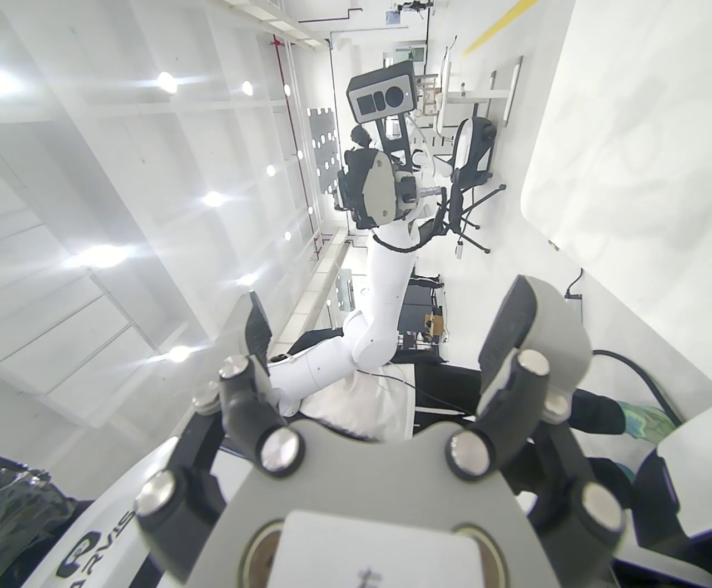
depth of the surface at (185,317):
13.4 ft
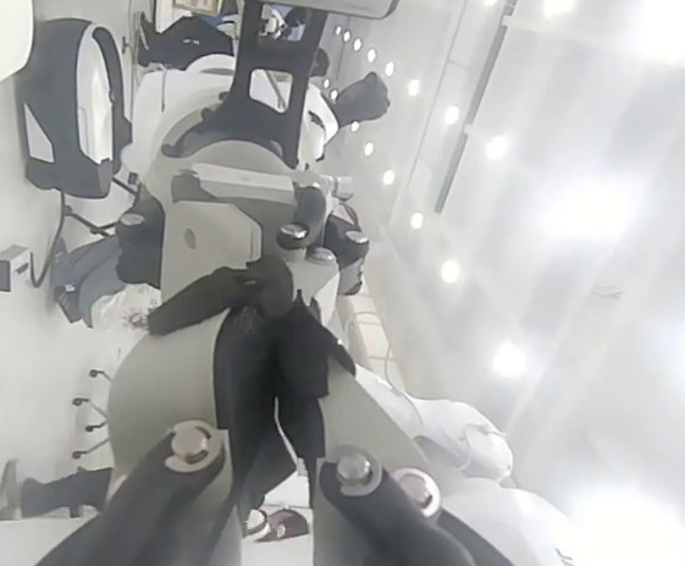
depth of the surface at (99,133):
7.4 ft
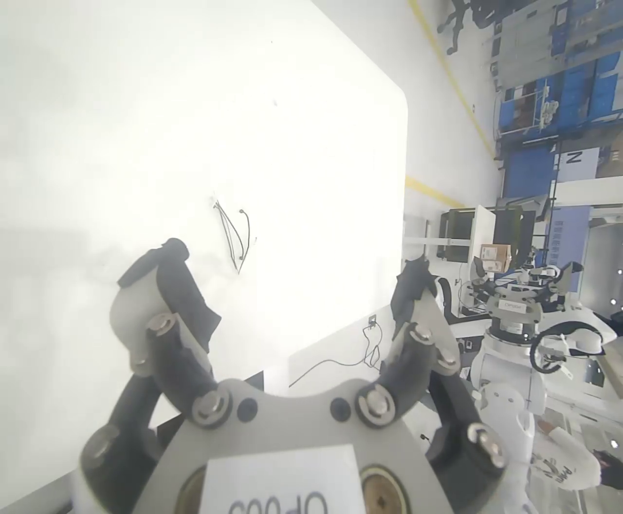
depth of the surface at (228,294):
1.0 ft
